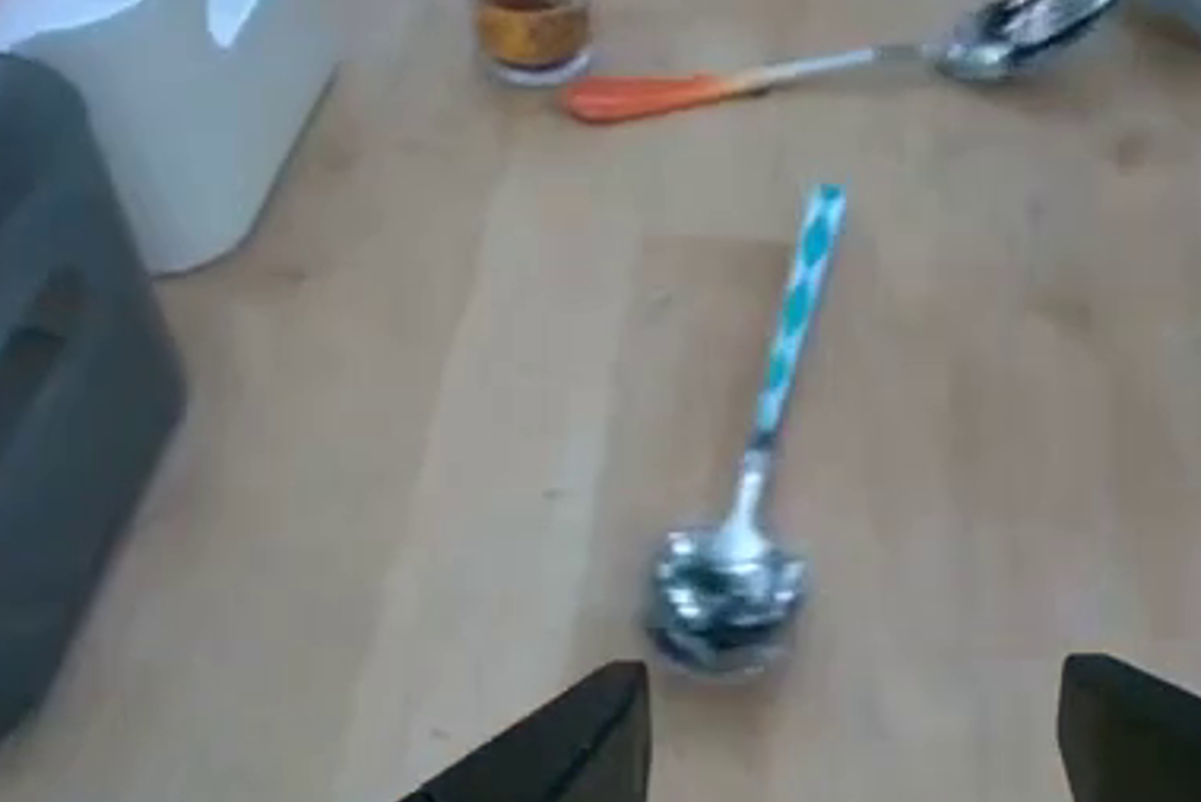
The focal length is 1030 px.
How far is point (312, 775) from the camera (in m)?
0.22
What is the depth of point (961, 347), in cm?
30.1
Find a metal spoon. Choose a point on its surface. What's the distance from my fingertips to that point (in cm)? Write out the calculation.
Where the fingertips would meet: pixel (848, 690), depth ≈ 11.0 cm
Metal spoon: pixel (1021, 26), depth ≈ 36.2 cm
Forward = object depth - fingertip depth = 36.2 - 11.0 = 25.2 cm
Right of the fingertips ≈ 8.5 cm
Down from the fingertips ≈ -19.1 cm
Total distance = √(forward² + right² + down²) = √(25.2² + 8.5² + (-19.1)²) = 32.7 cm
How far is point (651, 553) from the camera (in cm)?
25.6
